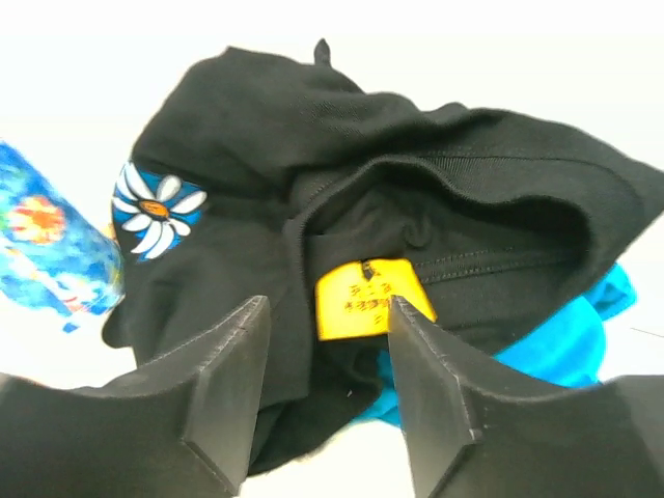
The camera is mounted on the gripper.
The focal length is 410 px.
closest to cam between the spot at pixel <213, 74> and the spot at pixel <218, 223>?
spot at pixel <213, 74>
What's the as-the-crow-flies distance from the spot at pixel <213, 74> to the teal cloth at pixel <560, 348> (inches)? Round it. Digits only.
9
Which is the far one, the teal cloth at pixel <560, 348> or the spot at pixel <585, 399>?
teal cloth at pixel <560, 348>
What's the camera depth reading for the spot at pixel <542, 364> (inches)? Round it. Digits only.
8
